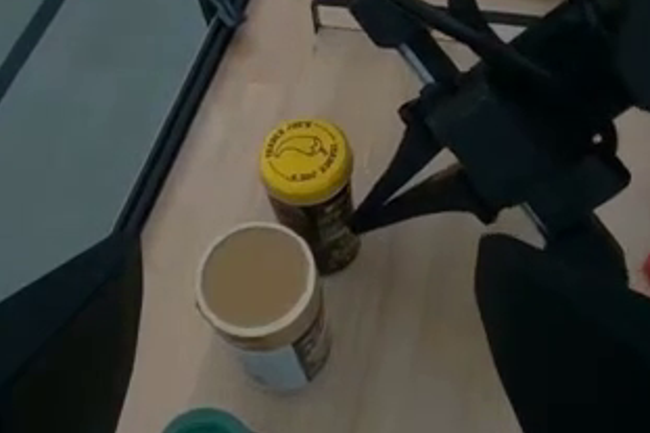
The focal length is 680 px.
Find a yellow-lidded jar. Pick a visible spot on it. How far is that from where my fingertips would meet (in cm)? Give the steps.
Where the fingertips would meet: pixel (314, 269), depth ≈ 11.0 cm
Yellow-lidded jar: pixel (304, 153), depth ≈ 35.4 cm
Ahead = object depth - fingertip depth = 35.4 - 11.0 = 24.4 cm
Right of the fingertips ≈ 1.7 cm
Down from the fingertips ≈ -1.8 cm
Straight-line distance = sqrt(ahead^2 + right^2 + down^2) = sqrt(24.4^2 + 1.7^2 + (-1.8)^2) = 24.5 cm
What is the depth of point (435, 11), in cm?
29.3
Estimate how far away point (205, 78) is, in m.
0.73
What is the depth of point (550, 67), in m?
0.27
